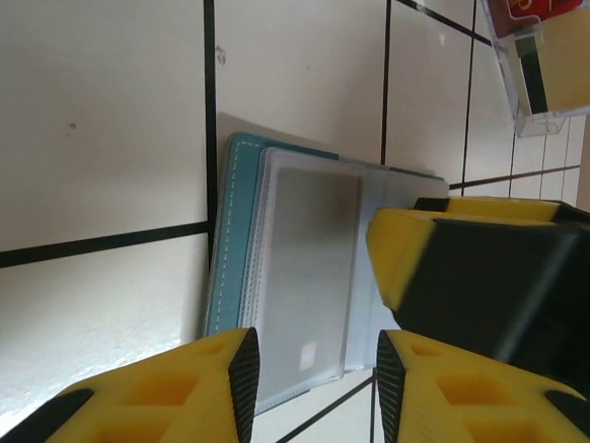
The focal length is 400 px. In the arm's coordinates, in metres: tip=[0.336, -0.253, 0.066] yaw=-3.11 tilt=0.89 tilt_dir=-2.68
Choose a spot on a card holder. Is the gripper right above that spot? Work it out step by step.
Card holder: pixel (245, 261)
Going straight down, the gripper lands at: (189, 291)
Offset right in the image ≈ 0.017 m
Offset up in the image ≈ 0.008 m
Image right, in the arm's axes = (cos(yaw), sin(yaw)) = (cos(-3.11), sin(-3.11)) = (-1.000, -0.032)
Image up, in the arm's axes = (-sin(yaw), cos(yaw)) = (0.032, -1.000)
Move = offset right × image right + offset up × image up = 0.017 × (-1.000, -0.032) + 0.008 × (0.032, -1.000) = (-0.017, -0.009) m
Target = tip + move = (0.336, -0.253) + (-0.017, -0.009) = (0.319, -0.262) m
Distance to move = √((-0.017)² + (-0.009)²) = 0.019 m
Lined up (within 0.02 m)? 0.019 < 0.02, so yes
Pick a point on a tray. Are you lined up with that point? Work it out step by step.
Tray: pixel (538, 126)
Going straight down, the gripper lands at: (189, 291)
Offset right in the image ≈ 0.319 m
Offset up in the image ≈ 0.066 m
Image right, in the arm's axes = (cos(yaw), sin(yaw)) = (cos(-3.11), sin(-3.11)) = (-1.000, -0.032)
Image up, in the arm's axes = (-sin(yaw), cos(yaw)) = (0.032, -1.000)
Move = offset right × image right + offset up × image up = 0.319 × (-1.000, -0.032) + 0.066 × (0.032, -1.000) = (-0.317, -0.076) m
Target = tip + move = (0.336, -0.253) + (-0.317, -0.076) = (0.019, -0.329) m
Distance to move = √((-0.317)² + (-0.076)²) = 0.326 m
Lined up (within 0.02 m)? 0.326 ≥ 0.02, so no
